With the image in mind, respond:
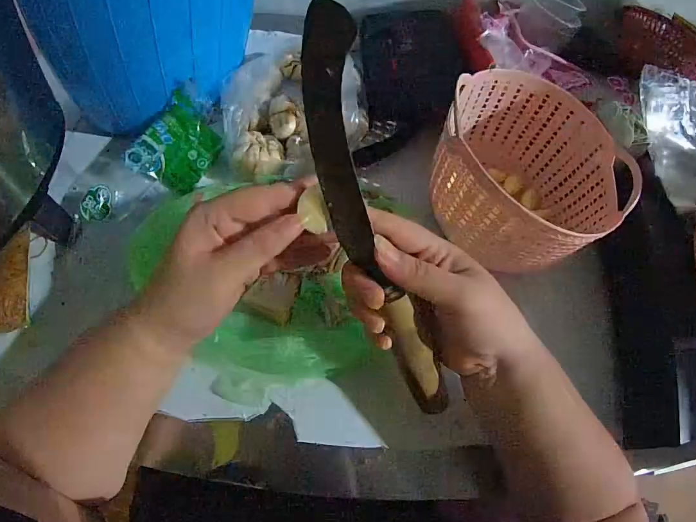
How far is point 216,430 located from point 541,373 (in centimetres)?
25.3

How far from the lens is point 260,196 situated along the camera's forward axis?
0.227 meters

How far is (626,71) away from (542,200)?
0.711 ft

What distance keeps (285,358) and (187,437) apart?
11.6cm

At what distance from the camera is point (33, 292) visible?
303 mm

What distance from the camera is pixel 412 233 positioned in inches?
9.49

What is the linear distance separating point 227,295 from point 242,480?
160 millimetres

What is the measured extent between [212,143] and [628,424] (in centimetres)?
51.9

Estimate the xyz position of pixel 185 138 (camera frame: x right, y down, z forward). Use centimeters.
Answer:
(-15.9, -12.1, 35.0)

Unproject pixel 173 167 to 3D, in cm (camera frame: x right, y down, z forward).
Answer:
(-17.0, -9.3, 35.2)

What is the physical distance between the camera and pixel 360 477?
274mm

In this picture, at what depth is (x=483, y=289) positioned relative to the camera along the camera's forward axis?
22.7cm

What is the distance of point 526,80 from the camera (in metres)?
0.331

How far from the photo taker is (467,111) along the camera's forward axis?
36.8 cm

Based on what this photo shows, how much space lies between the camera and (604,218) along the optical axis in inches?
12.35

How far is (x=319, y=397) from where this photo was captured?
308mm

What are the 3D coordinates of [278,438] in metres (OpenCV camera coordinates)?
(-0.056, 0.141, 0.290)
